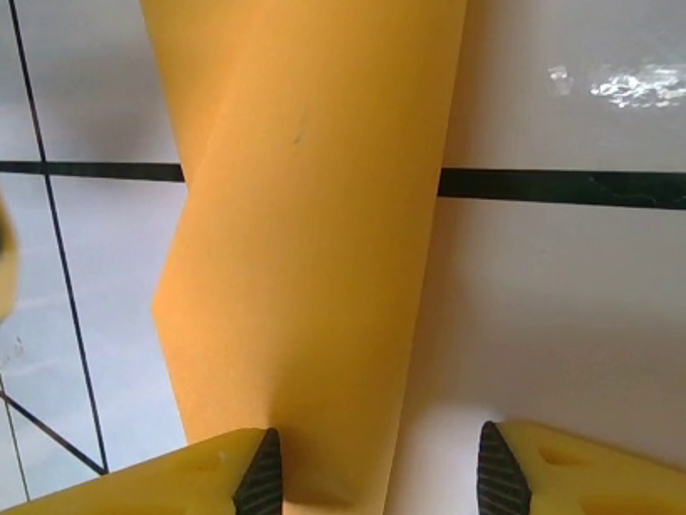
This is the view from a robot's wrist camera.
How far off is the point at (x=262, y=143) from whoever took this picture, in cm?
~9.6 centimeters
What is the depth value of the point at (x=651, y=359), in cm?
~7.5 centimeters
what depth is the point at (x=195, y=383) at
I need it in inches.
~4.9 inches
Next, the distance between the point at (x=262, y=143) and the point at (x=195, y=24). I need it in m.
~0.038 meters
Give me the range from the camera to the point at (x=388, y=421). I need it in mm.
~102 millimeters
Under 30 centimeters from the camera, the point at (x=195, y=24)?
yes
